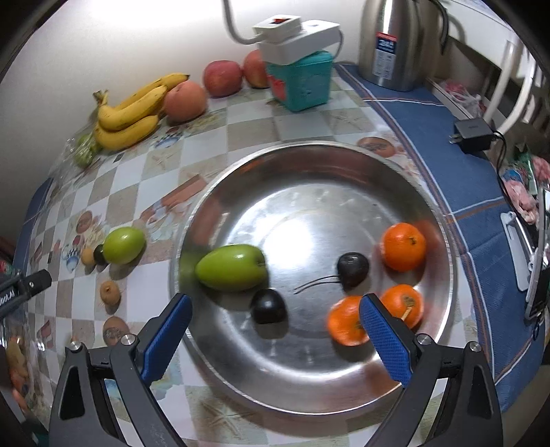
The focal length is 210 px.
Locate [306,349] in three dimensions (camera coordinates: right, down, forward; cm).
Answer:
(2.6, 8.9, 14.8)

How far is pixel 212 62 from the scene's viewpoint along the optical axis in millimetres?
275

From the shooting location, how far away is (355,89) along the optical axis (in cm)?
28.5

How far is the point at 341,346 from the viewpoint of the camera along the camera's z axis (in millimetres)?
145

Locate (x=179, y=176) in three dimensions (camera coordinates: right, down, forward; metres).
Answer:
(-0.118, -0.075, 0.237)

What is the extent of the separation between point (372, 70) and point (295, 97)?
20.8 centimetres

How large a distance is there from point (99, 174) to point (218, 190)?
298 millimetres

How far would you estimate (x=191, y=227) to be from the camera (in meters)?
0.17

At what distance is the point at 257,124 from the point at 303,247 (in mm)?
184

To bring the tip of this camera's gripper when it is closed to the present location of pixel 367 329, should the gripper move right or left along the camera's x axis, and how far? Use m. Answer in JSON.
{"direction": "right", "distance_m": 0.049}

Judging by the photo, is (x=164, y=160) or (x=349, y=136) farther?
(x=164, y=160)

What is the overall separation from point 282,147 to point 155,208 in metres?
0.16

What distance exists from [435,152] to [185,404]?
41.5cm

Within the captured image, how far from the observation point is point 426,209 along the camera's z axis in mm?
151

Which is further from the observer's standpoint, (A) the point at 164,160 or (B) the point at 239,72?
(B) the point at 239,72

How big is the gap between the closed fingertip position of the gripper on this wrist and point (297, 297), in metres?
0.04

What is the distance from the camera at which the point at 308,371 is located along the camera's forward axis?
139mm

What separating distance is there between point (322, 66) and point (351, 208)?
19.4 centimetres

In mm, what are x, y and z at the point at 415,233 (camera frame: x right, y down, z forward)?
(112, -2, 140)

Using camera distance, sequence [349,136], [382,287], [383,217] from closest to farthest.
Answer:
1. [382,287]
2. [383,217]
3. [349,136]

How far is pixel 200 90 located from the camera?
0.26 metres

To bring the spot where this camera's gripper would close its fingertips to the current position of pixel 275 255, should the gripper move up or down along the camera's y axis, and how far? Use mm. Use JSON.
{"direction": "up", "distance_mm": 20}

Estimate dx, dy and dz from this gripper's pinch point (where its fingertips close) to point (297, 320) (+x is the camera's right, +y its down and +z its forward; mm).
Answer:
(18, 31, 29)

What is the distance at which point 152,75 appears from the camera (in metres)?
0.29

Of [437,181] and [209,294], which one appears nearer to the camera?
[209,294]

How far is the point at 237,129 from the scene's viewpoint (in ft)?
0.85

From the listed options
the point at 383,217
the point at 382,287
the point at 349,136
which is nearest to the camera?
the point at 382,287
